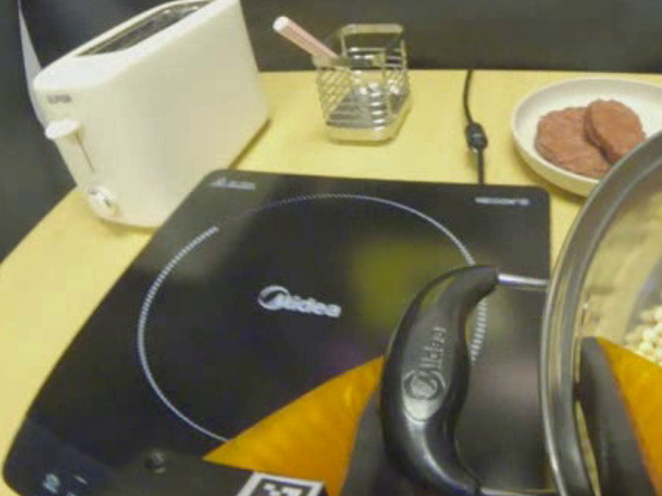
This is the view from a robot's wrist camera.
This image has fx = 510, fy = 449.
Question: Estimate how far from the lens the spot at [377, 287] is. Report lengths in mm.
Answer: That's 288 millimeters.

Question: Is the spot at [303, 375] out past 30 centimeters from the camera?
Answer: No.

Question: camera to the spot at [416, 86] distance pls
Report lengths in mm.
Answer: 610 millimeters from the camera.

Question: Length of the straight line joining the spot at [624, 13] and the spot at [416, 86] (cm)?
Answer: It's about 30.7 centimeters.

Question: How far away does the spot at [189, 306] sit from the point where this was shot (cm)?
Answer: Approximately 30.5 centimeters.

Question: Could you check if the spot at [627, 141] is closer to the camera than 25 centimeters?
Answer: No.

